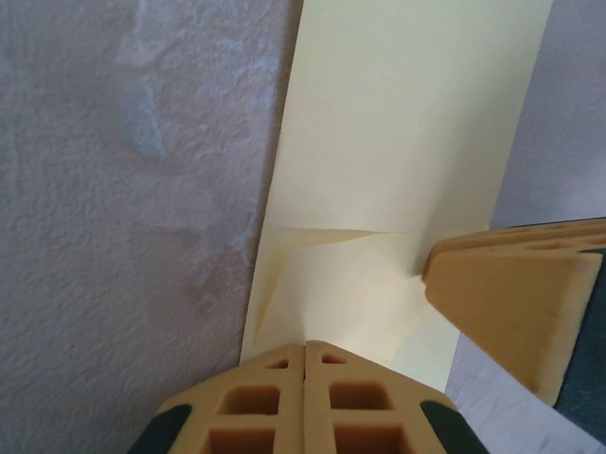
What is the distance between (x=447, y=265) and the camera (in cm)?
10.2

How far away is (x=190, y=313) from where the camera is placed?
0.07m

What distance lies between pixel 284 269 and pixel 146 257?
0.099 ft

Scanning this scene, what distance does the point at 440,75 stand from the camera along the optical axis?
98mm

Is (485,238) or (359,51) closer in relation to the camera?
(359,51)

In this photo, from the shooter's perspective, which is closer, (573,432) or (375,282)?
(375,282)

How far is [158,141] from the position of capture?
6.0cm

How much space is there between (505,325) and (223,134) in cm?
7.7

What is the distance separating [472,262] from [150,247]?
0.08 meters

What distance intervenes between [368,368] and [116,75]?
0.227ft

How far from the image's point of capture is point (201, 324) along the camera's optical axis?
74mm

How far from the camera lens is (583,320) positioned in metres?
0.07

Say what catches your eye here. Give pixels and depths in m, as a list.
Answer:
- sheet (398,142): 0.095 m

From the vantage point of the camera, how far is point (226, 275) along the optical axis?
0.07 meters

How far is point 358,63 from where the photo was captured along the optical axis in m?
0.08

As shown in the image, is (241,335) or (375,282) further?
(375,282)

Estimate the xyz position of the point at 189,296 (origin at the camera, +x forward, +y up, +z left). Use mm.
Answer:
(71, -14, 21)

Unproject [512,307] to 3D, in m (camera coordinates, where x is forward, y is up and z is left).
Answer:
(0.085, -0.019, -0.050)
